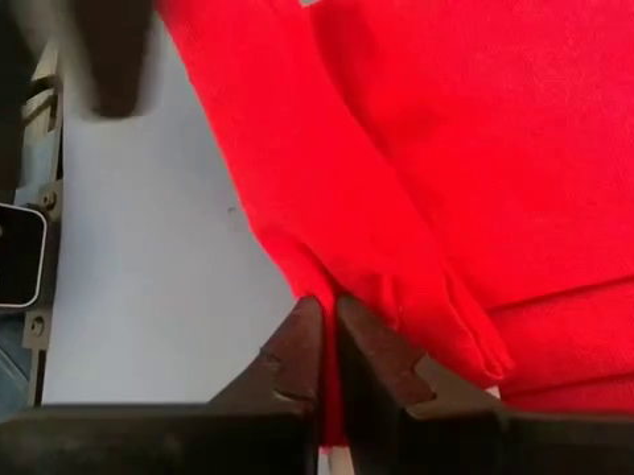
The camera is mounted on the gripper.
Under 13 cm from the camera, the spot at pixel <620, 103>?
Yes.
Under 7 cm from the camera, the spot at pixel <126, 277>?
No.
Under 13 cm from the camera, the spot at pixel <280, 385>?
Yes.
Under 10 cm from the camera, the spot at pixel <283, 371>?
Yes.
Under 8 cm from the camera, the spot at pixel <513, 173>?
No.
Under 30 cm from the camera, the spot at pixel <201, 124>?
Yes.
